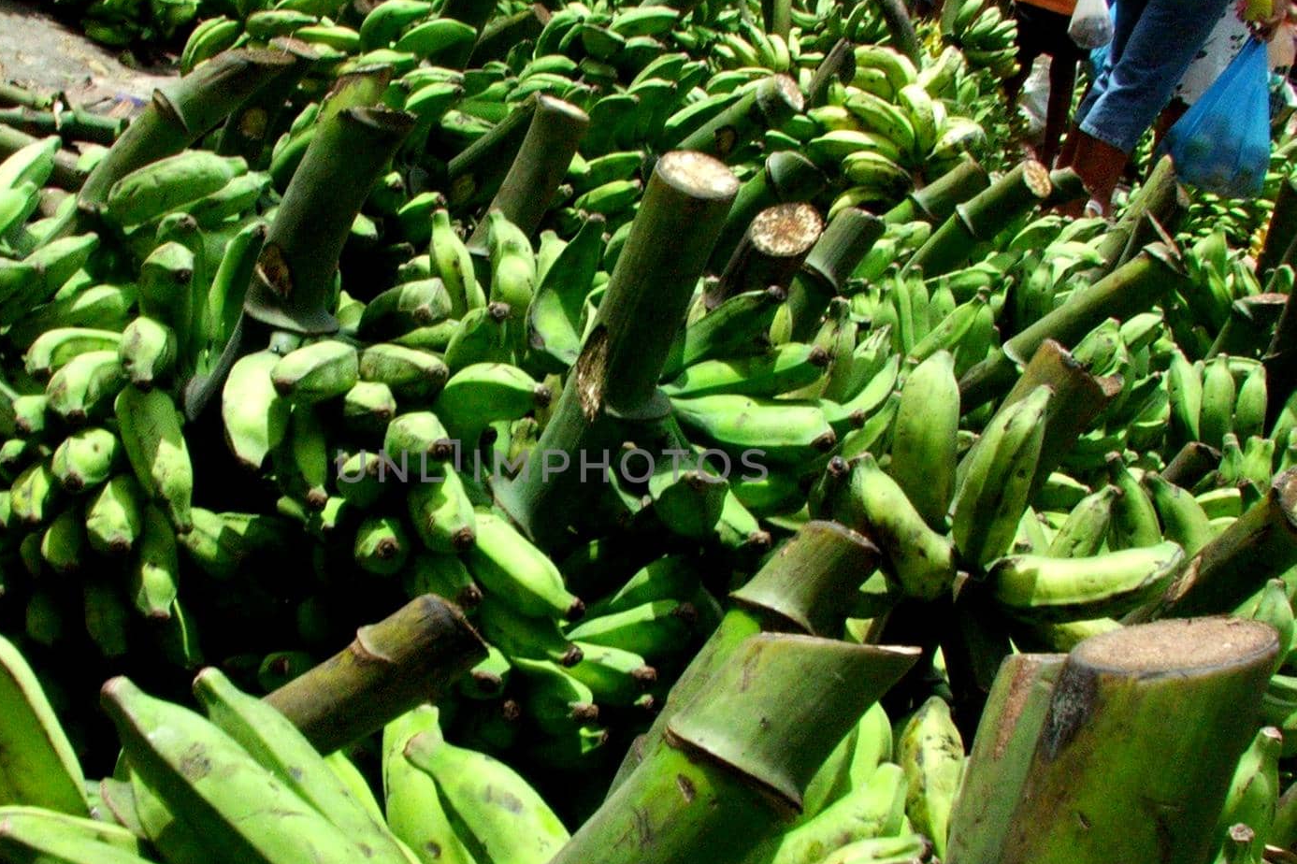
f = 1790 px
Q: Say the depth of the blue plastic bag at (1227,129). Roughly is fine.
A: 3.4 metres
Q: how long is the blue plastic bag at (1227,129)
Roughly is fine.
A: 0.3 metres
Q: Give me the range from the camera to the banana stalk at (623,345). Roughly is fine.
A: 1.7 metres
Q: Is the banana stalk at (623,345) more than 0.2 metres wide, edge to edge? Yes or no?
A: No
